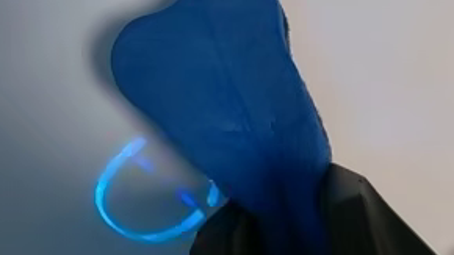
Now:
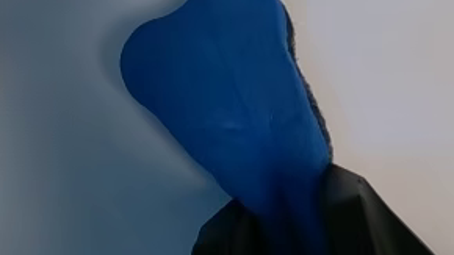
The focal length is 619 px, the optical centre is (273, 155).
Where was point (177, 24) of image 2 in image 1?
moved
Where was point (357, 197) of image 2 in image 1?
on the gripper
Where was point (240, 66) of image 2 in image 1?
moved
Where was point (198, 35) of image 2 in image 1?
moved
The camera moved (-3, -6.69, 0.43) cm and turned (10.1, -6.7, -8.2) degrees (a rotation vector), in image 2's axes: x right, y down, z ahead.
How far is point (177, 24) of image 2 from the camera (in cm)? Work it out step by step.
Same point in image 1: it moved, so can't triangulate
Depth ≈ 13.4 cm
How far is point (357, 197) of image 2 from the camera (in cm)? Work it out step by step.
Same point in image 1: it moves with the camera, so can't triangulate
Depth ≈ 10.8 cm
